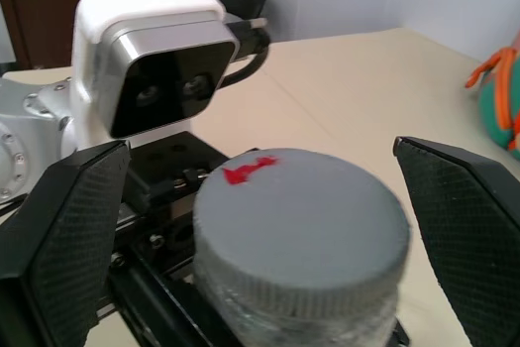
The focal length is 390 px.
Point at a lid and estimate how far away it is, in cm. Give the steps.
Location: (302, 232)
Edge pixels: (194, 220), (407, 247)
Apparent size = sqrt((407 - 194)**2 + (247 - 220)**2) = 215 px
Actual size ~ 4.6 cm
Depth = focal length * actual size / apparent size = 390 * 4.6 / 215 = 8.3 cm
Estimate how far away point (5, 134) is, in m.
0.18
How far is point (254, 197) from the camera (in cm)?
9.1
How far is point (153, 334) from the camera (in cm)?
10.4
